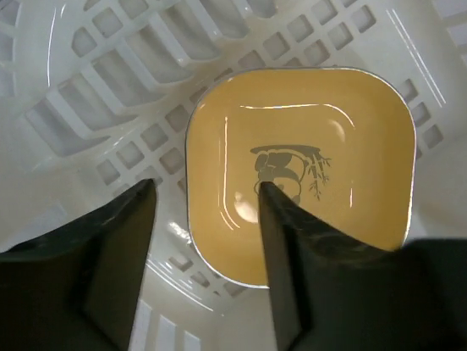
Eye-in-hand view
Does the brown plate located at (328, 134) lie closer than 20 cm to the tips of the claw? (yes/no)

Yes

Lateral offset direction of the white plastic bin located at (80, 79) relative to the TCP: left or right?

Left

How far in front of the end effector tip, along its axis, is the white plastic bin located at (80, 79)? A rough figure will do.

7 cm

